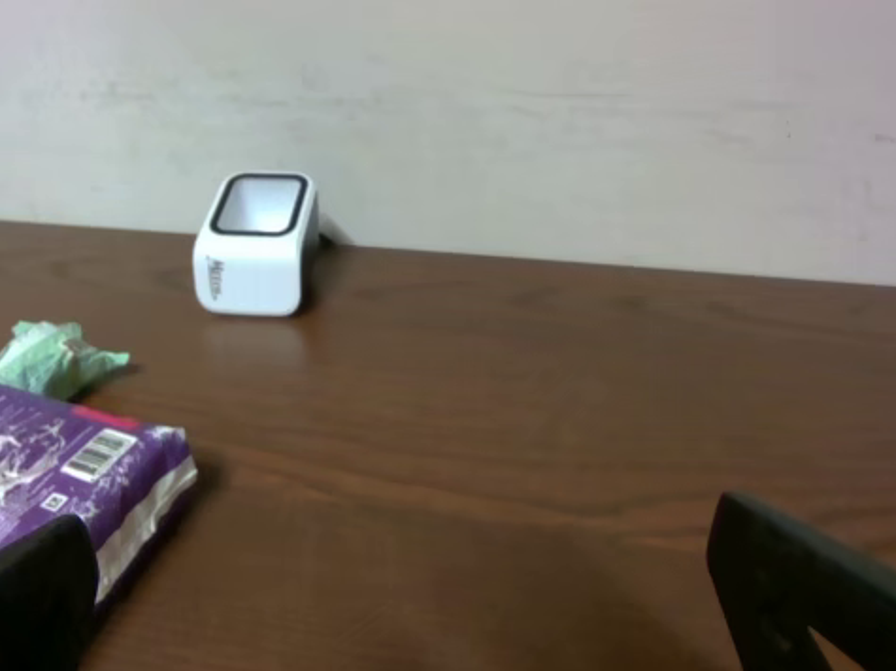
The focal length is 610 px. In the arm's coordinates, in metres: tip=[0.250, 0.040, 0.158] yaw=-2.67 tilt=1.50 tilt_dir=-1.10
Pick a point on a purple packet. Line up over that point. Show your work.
Purple packet: pixel (21, 458)
Spot straight below the gripper: below the picture
Error right in the picture ≈ -0.161 m
Error up in the picture ≈ 0.140 m
Picture right, in the arm's axes = (cos(yaw), sin(yaw)) = (cos(-2.67), sin(-2.67)) = (-0.891, -0.454)
Picture up, in the arm's axes = (-sin(yaw), cos(yaw)) = (0.454, -0.891)
Move = error right · picture right + error up · picture up = -0.161 · (-0.891, -0.454) + 0.140 · (0.454, -0.891) = (0.207, -0.052) m
New position = tip + move = (0.250, 0.040) + (0.207, -0.052) = (0.457, -0.012) m
Length of the move = √(0.207² + (-0.052)²) = 0.213 m
Lined up already (within 0.02 m)? 0.213 ≥ 0.02, so no
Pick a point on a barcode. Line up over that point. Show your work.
Barcode: pixel (104, 449)
Spot straight below the gripper: below the picture
Error right in the picture ≈ -0.129 m
Error up in the picture ≈ 0.151 m
Picture right, in the arm's axes = (cos(yaw), sin(yaw)) = (cos(-2.67), sin(-2.67)) = (-0.891, -0.454)
Picture up, in the arm's axes = (-sin(yaw), cos(yaw)) = (0.454, -0.891)
Move = error right · picture right + error up · picture up = -0.129 · (-0.891, -0.454) + 0.151 · (0.454, -0.891) = (0.183, -0.076) m
New position = tip + move = (0.250, 0.040) + (0.183, -0.076) = (0.433, -0.036) m
Length of the move = √(0.183² + (-0.076)²) = 0.198 m
Lined up already (within 0.02 m)? 0.198 ≥ 0.02, so no
